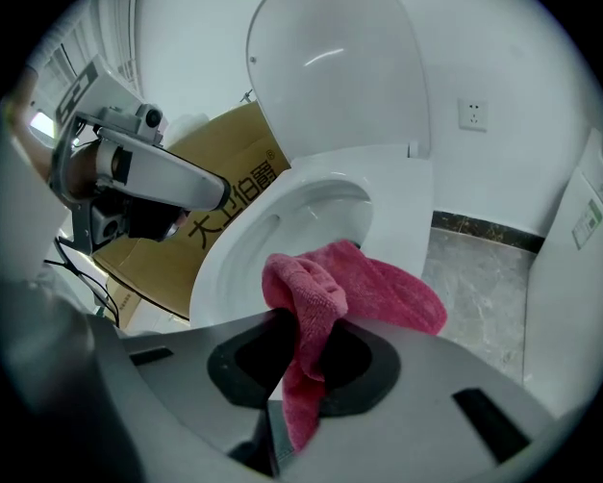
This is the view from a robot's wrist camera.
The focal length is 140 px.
Query: Give the depth of the pink terry cloth located at <350, 286> relative to the camera.
A: 7.2 inches
B: 11.9 inches
C: 4.4 inches
D: 2.6 inches
Result: C
Query: Give the depth of the spot at <331, 111> relative to the camera.
A: 5.8 inches
B: 13.4 inches
C: 20.4 inches
D: 8.8 inches
Result: D
Query: Give the depth of the spot at <176, 291> relative to the camera.
A: 9.7 inches
B: 13.8 inches
Result: B
Query: Give the depth of the spot at <380, 165> relative to the camera.
A: 3.9 inches
B: 8.2 inches
C: 0.9 inches
D: 1.9 inches
Result: B
Query: Give the depth of the spot at <319, 149> relative to the camera.
A: 12.4 inches
B: 6.7 inches
Result: A
Query: Give the depth of the spot at <330, 188> relative to the camera.
A: 7.9 inches
B: 3.0 inches
C: 4.9 inches
D: 12.7 inches
Result: D
Query: how far away is the spot at <323, 209> from the camera in this shot
A: 10.0 inches
B: 15.7 inches
Result: B
Query: I'd like the distance from the camera to the spot at <283, 144>.
A: 8.7 inches
B: 14.3 inches
Result: B
